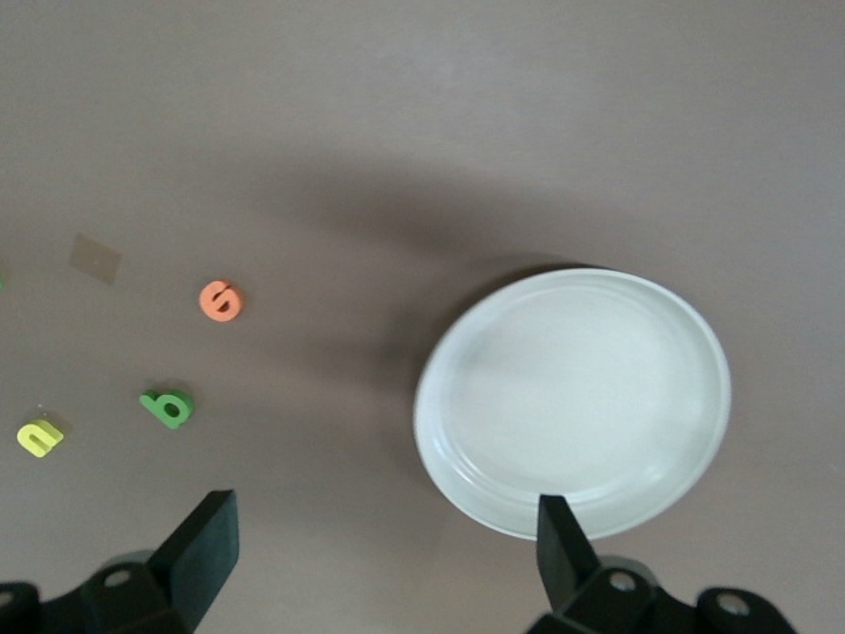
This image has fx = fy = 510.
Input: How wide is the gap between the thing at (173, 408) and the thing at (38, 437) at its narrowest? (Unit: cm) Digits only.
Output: 7.1
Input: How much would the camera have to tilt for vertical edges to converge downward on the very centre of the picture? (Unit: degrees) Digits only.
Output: 19
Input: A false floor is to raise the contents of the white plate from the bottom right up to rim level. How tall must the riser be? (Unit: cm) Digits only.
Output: 1.8
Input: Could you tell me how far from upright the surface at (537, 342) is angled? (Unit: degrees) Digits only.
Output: 88
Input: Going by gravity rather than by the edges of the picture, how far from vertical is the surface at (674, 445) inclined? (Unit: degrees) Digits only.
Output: 65
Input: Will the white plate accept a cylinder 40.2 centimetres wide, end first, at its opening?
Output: No
